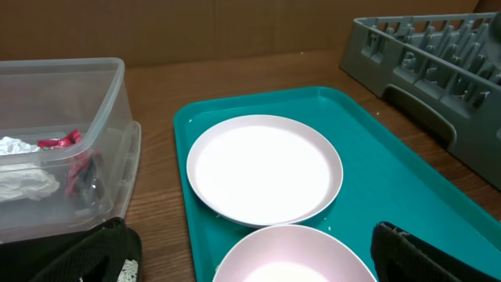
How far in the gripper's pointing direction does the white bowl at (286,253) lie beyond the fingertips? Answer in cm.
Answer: I'd say 8.0 cm.
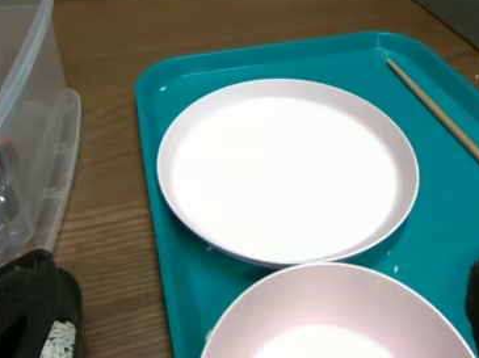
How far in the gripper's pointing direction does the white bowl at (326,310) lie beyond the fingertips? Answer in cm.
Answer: I'd say 8.0 cm.
